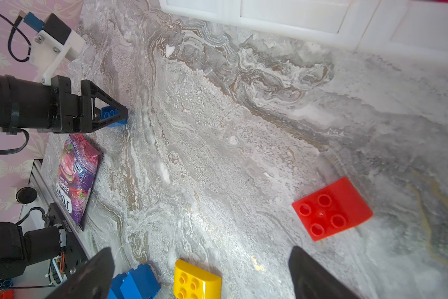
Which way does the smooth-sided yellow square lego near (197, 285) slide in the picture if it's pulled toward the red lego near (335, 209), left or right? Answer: right
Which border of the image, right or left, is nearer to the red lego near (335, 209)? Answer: right
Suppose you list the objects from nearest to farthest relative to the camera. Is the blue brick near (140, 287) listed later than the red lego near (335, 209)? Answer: yes
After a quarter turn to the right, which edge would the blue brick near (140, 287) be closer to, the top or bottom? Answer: top
